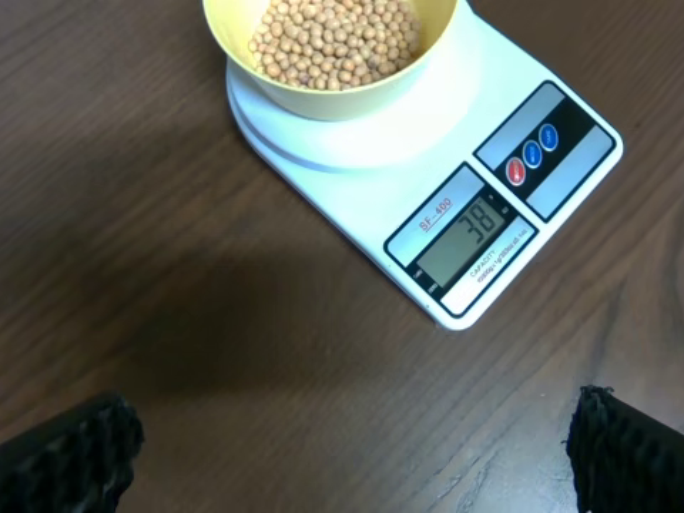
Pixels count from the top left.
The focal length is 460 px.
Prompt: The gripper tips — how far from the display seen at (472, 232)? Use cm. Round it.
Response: 17 cm away.

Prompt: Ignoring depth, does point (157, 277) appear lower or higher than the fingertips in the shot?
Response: Point (157, 277) is higher in the shot.

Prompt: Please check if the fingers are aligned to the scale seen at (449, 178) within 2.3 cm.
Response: Nope.

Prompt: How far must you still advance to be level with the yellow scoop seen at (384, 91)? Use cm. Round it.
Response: About 15 cm.

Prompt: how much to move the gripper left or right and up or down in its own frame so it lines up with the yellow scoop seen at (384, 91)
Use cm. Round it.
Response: It's 1 cm to the right and 5 cm up.

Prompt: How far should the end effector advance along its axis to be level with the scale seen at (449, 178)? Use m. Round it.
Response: Approx. 0.17 m.

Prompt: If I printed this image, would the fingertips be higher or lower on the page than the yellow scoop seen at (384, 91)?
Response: The fingertips are lower in the image.

